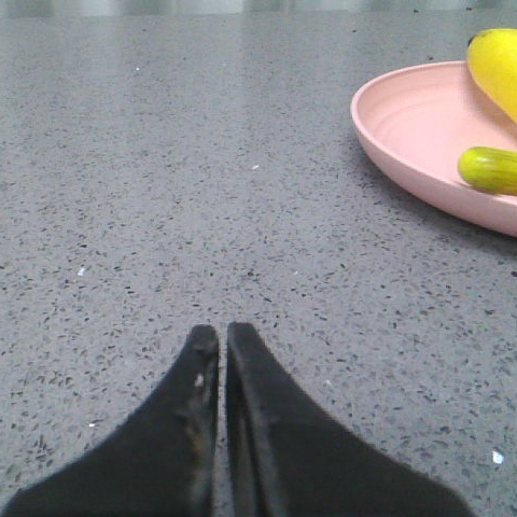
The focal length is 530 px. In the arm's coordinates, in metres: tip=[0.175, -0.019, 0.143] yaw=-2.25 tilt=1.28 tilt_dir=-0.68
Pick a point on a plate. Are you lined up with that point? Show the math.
Plate: at (413, 129)
Where the gripper would land if lowered vertically: (212, 491)
Gap right in the picture ≈ 0.121 m
Gap up in the picture ≈ 0.226 m
Picture right, in the arm's axes = (cos(yaw), sin(yaw)) = (cos(-2.25), sin(-2.25)) = (-0.628, -0.778)
Picture up, in the arm's axes = (-sin(yaw), cos(yaw)) = (0.778, -0.628)
Move = gap right × picture right + gap up × picture up = 0.121 × (-0.628, -0.778) + 0.226 × (0.778, -0.628) = (0.100, -0.236) m
New position = tip + move = (0.175, -0.019) + (0.100, -0.236) = (0.275, -0.255) m
Distance to move = √(0.100² + (-0.236)²) = 0.256 m
Lined up (within 0.02 m)? 0.256 ≥ 0.02, so no
